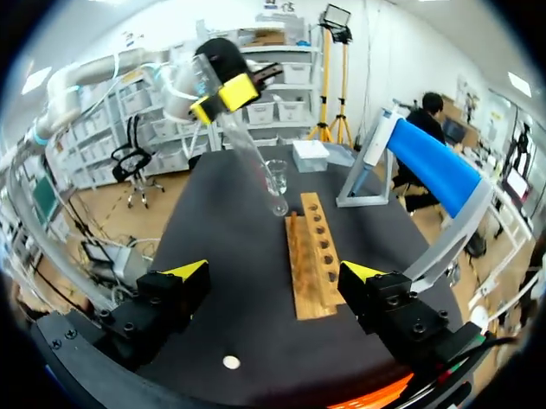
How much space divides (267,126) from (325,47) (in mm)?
1044

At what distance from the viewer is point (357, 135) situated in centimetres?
237.5

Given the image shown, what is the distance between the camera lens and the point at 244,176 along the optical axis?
23.87 inches

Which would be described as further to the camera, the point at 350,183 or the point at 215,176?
the point at 215,176

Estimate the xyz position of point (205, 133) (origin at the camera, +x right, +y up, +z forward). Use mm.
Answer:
(-745, 775, 1807)

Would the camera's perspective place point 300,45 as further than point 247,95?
Yes

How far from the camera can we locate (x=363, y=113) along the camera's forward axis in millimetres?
2138

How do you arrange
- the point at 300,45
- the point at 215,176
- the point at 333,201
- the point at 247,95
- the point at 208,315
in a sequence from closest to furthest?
the point at 247,95
the point at 208,315
the point at 333,201
the point at 215,176
the point at 300,45

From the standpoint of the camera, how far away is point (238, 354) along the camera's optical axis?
218mm

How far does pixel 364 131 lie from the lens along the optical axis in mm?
2338

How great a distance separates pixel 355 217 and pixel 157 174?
2.59 m

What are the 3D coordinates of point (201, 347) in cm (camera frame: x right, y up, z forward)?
(-12.2, -24.3, 22.1)

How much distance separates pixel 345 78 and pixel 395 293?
2.13 metres

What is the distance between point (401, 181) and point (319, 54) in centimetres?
152.0

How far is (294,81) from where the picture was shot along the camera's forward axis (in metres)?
1.52

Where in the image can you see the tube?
(250, 153)

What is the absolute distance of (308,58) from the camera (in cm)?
163.9

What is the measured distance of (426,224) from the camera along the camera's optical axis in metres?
1.33

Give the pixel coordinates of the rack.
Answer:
(313,257)
